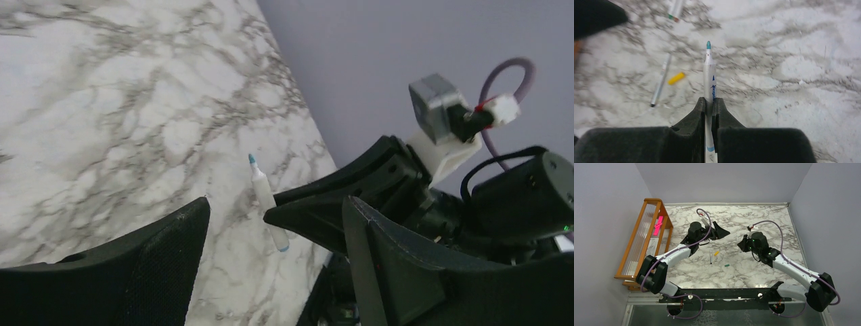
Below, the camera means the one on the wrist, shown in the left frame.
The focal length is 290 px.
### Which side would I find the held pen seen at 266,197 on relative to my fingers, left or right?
left

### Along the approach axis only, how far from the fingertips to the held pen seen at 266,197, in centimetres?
6.0

